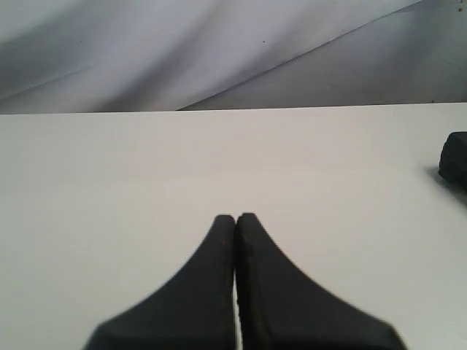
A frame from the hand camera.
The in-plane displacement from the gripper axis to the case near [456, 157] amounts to 27 cm to the right and 8 cm down.
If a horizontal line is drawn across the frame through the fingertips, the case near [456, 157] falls above it.
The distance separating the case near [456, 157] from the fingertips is 43 cm.
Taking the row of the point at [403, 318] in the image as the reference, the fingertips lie above it.
